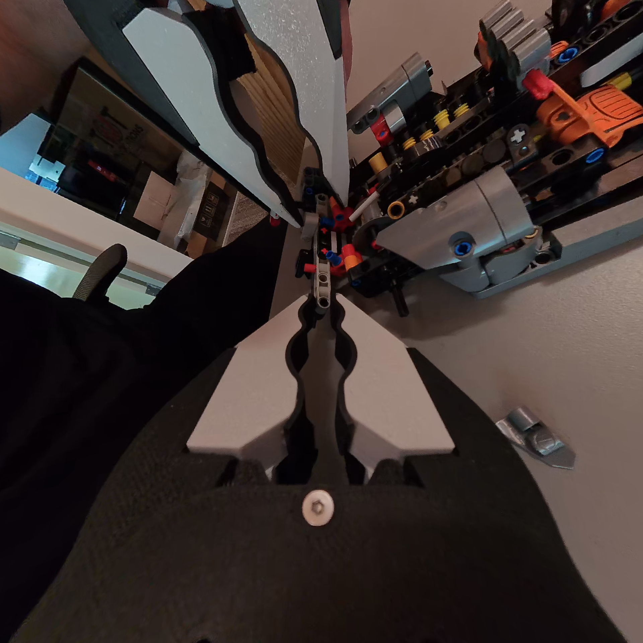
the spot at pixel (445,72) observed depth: 171 millimetres.
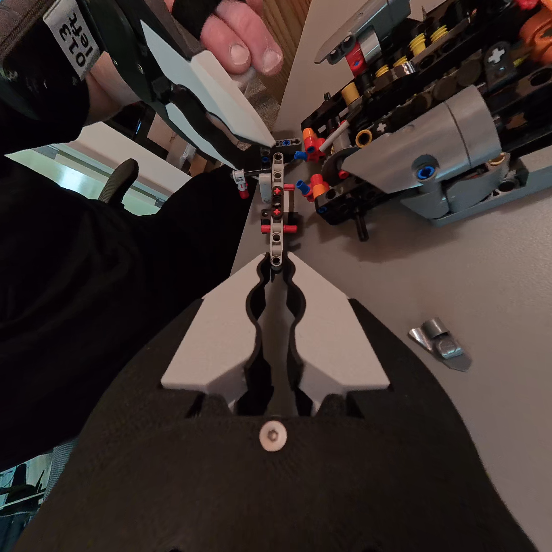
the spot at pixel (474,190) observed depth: 93 millimetres.
